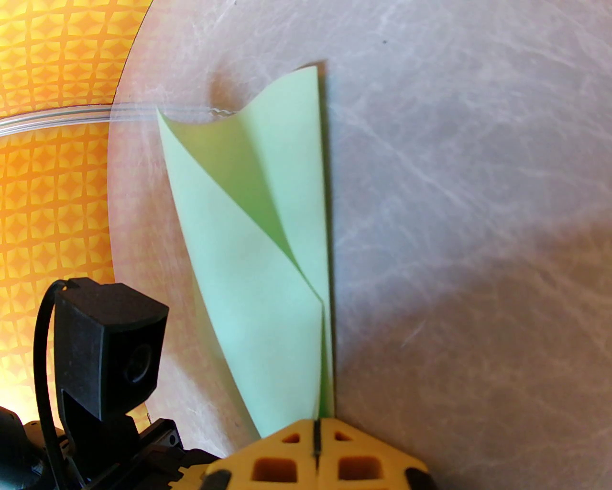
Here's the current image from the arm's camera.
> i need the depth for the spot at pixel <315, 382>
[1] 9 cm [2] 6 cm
[1] 9 cm
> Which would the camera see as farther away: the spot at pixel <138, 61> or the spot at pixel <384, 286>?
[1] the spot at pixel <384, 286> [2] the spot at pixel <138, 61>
[2] the spot at pixel <138, 61>
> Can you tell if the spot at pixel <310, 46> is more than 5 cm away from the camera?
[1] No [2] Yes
[2] Yes
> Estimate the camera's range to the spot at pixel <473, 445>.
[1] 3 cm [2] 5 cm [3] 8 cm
[2] 5 cm
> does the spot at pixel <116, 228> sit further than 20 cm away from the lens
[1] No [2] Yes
[2] Yes
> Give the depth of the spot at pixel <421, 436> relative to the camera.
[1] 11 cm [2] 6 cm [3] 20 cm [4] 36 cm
[2] 6 cm
